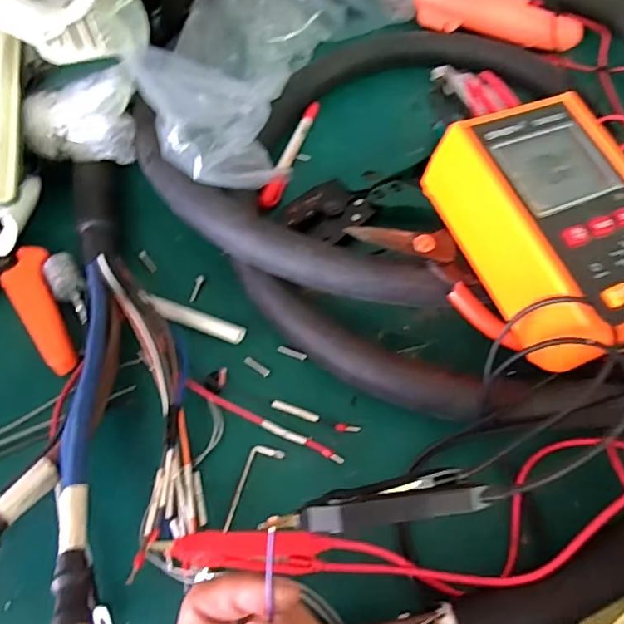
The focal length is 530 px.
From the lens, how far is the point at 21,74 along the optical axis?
425 millimetres

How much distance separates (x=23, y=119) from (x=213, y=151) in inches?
6.84

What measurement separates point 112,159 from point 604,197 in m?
0.355

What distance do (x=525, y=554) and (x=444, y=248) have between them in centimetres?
19.3

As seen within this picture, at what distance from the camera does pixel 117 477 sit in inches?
13.21

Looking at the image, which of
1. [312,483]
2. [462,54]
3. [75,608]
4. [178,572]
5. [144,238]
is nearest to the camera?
[75,608]

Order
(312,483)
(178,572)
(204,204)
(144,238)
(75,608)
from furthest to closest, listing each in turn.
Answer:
(144,238), (204,204), (312,483), (178,572), (75,608)

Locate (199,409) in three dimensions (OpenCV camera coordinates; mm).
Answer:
(-71, 62, 347)

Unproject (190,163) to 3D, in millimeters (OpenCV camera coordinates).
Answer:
(-81, -100, 357)

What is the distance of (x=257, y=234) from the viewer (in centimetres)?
35.8

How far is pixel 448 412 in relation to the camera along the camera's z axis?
332 millimetres

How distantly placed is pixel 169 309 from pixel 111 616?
0.186m

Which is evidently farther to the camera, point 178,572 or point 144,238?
point 144,238

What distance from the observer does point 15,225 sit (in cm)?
38.7

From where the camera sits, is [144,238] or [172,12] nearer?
[144,238]

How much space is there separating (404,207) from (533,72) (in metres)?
0.222

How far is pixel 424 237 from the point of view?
13.73 inches

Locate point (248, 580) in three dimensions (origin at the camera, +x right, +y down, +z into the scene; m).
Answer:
(-0.026, 0.110, 0.224)

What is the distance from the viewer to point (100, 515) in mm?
321

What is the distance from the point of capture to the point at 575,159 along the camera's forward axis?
321mm

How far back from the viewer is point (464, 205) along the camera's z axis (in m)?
0.331

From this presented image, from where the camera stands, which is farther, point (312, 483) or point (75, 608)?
point (312, 483)

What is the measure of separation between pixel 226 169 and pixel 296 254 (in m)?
0.084
